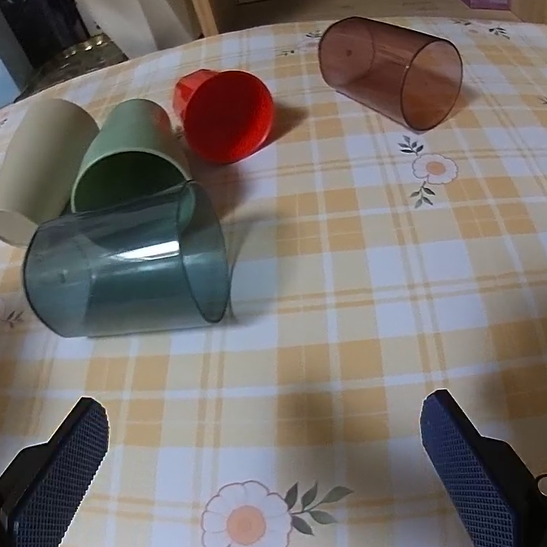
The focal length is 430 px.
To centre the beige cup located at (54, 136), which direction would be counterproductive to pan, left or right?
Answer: right
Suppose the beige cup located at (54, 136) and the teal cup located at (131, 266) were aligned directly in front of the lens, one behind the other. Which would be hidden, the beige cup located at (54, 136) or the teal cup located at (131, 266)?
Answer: the beige cup
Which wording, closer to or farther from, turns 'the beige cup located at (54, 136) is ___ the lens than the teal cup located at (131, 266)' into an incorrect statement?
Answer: closer to
